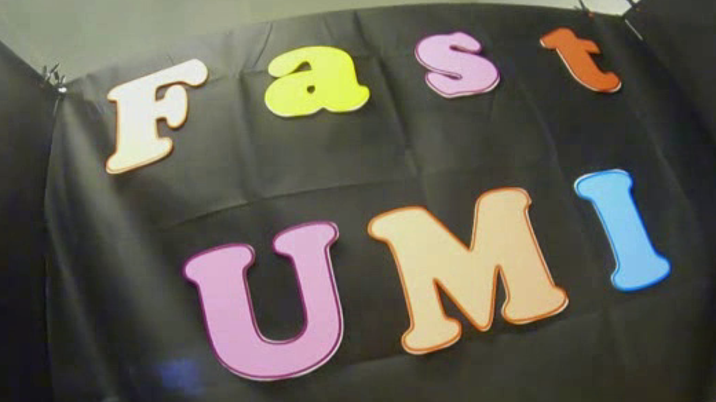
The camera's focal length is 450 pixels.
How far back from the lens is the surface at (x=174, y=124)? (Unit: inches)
around 34.2 in
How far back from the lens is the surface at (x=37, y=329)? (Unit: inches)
around 24.2 in
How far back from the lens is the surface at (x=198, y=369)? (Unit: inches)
around 25.3 in
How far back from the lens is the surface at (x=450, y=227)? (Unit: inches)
around 30.7 in
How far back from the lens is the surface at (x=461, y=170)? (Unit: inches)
around 33.3 in
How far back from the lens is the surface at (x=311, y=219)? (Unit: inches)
around 30.4 in
